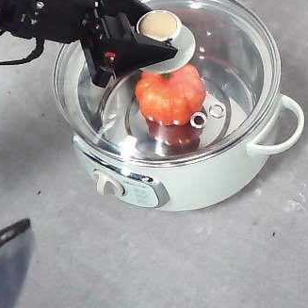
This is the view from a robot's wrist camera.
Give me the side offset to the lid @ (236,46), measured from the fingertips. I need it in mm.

Something like 66 millimetres right.

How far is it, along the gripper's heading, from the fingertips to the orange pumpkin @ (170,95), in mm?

Something like 355 millimetres.

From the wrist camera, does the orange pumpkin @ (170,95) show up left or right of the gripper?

For the orange pumpkin @ (170,95), it's left.

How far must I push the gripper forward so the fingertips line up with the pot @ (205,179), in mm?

Around 276 millimetres to go.

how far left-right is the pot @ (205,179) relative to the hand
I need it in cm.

Should be 2.2 centimetres right.

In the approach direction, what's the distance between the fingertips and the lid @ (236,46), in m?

Around 0.410 metres to go.

